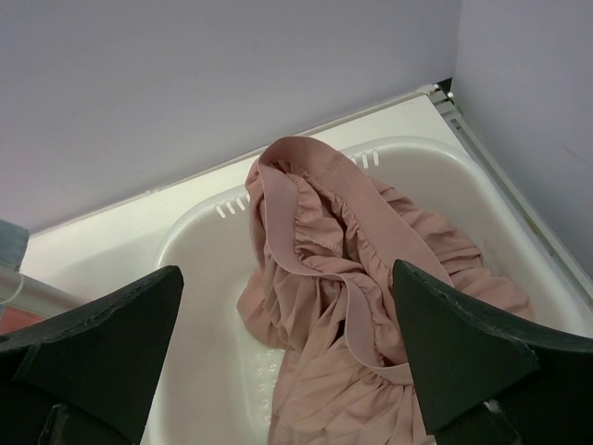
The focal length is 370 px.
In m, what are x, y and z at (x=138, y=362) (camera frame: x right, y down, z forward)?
(-0.048, 0.041, 0.109)

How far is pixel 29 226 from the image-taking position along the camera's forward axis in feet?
2.13

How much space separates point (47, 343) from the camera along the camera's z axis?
7.2cm

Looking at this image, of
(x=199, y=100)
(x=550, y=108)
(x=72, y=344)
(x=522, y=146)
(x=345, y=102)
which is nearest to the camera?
(x=72, y=344)

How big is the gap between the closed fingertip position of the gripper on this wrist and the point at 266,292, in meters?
0.21

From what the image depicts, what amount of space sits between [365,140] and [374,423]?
1.394ft

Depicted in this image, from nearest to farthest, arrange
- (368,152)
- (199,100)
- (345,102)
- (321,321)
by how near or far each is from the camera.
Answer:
(321,321) → (368,152) → (199,100) → (345,102)

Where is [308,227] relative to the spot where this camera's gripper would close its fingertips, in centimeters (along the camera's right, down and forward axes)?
(1.4, -1.7, 16.9)

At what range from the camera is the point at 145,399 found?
0.373 ft

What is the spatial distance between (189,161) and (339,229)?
0.38m

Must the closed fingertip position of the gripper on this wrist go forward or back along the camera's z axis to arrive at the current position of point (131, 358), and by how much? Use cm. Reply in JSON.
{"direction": "back", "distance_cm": 4.5}

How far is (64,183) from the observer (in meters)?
0.59

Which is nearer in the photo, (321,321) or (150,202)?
(321,321)

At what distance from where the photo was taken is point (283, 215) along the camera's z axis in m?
0.31

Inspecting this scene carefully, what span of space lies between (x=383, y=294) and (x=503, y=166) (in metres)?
0.35

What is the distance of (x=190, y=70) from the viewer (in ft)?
1.60

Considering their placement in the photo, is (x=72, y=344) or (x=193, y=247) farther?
(x=193, y=247)

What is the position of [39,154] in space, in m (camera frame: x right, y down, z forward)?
(-0.384, -0.105, 0.537)

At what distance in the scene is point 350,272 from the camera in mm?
324

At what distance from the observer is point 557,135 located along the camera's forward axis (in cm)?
41.4

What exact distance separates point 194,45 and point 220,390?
1.373ft

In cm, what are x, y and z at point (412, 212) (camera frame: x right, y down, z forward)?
(10.9, -1.2, 34.7)

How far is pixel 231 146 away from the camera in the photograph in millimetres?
615

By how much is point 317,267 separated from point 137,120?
0.38m

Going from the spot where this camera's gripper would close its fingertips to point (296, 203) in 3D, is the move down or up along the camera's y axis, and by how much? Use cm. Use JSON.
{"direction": "up", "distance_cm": 3.8}

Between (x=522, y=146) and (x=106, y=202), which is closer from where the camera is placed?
(x=522, y=146)

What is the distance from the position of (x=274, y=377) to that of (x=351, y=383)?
159 mm
